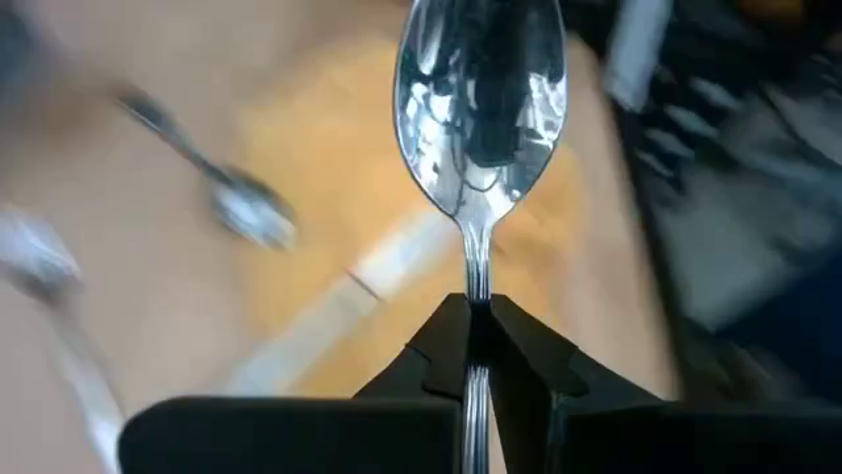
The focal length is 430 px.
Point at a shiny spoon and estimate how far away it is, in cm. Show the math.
Pixel: (480, 71)
Edges: (405, 161), (547, 161)
Span in pixels = 547 - 405 = 142 px
Actual span: about 3.5 cm
Distance = focal length * actual span / span in pixels = 430 * 3.5 / 142 = 10.6 cm
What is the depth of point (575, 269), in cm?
32.5
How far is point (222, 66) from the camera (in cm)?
36.6
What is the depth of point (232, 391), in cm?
23.1
